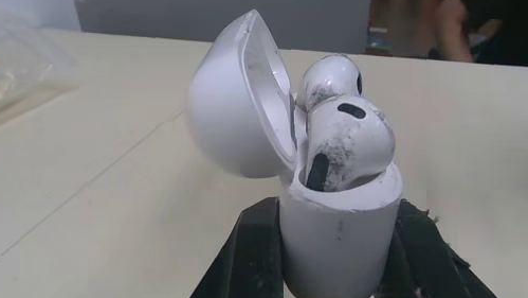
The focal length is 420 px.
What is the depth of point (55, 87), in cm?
44.2
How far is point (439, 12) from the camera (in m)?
0.89
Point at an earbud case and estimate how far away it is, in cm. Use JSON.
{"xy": [244, 119], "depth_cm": 6.2}
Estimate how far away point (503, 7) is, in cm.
84.1
